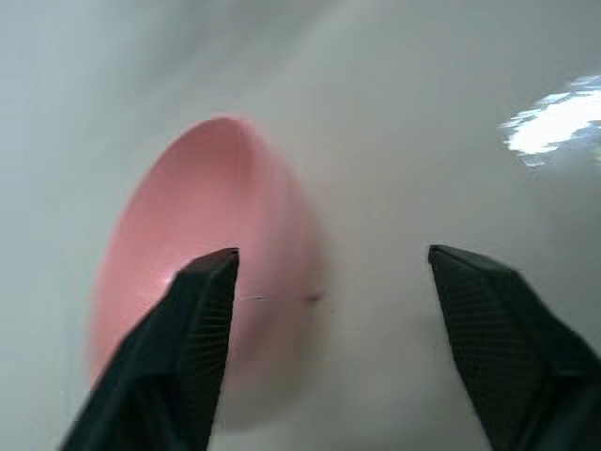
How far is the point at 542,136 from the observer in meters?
0.142

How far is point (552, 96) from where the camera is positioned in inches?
5.56

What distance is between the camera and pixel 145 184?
218mm

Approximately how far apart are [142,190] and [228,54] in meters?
0.101

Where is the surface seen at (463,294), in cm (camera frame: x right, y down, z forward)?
(3.6, 1.5, 8.2)

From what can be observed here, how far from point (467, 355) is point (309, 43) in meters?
0.181

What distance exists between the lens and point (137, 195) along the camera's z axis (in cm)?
22.0

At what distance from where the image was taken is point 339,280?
0.168m

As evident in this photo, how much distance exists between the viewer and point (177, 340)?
6.1 centimetres

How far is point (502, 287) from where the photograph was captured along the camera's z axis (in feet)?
0.234

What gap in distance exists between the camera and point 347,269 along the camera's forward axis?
16.8cm

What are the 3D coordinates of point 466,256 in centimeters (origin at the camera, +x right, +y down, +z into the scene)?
(3.9, 0.7, 8.8)

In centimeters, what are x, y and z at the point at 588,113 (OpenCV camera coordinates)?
(10.6, -4.2, 13.5)

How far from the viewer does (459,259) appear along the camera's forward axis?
86 mm

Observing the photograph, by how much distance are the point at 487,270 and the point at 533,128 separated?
0.322ft
